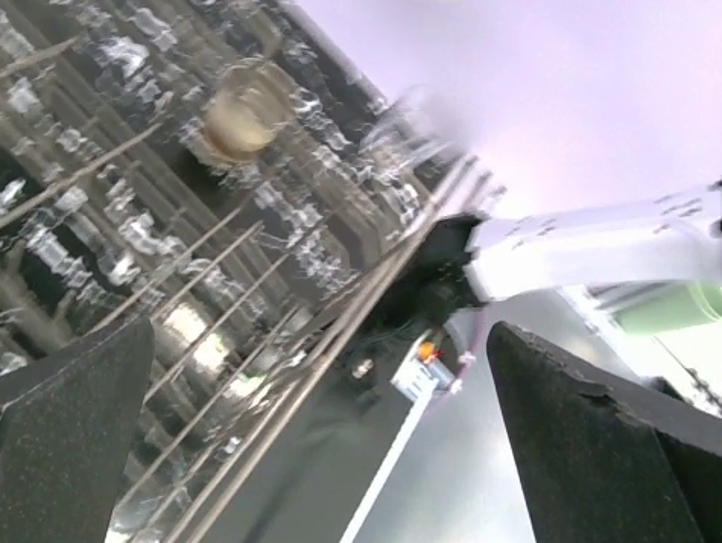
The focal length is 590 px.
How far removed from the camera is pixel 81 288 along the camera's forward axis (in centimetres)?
47.6

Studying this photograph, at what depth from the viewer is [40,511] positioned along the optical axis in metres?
0.092

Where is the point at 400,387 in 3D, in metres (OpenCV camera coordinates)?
(0.040, 0.119, 0.620)

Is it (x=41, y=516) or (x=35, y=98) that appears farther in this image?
(x=35, y=98)

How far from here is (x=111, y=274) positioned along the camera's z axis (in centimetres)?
49.5

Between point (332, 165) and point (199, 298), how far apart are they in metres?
0.246

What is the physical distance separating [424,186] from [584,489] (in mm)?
688

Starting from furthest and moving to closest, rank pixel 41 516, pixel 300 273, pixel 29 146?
1. pixel 300 273
2. pixel 29 146
3. pixel 41 516

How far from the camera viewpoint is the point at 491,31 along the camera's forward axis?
0.730 meters

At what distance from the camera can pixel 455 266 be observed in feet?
1.748

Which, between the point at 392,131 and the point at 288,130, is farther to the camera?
the point at 392,131

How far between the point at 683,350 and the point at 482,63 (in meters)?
0.554

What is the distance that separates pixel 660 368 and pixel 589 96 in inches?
16.85

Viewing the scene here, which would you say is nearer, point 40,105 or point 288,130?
point 40,105

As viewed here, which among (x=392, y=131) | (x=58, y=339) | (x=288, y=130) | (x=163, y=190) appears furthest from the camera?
(x=392, y=131)

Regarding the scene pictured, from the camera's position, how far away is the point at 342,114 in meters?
0.737

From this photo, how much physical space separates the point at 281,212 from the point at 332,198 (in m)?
0.072

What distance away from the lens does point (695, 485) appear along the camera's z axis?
0.071 metres

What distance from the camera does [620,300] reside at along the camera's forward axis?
872 mm

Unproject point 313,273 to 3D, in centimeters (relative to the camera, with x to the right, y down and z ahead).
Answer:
(-5.0, 0.1, 61.7)

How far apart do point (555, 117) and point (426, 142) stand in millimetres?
167

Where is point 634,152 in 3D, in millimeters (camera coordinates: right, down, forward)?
(339, -148, 748)

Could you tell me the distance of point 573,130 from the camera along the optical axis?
30.08 inches
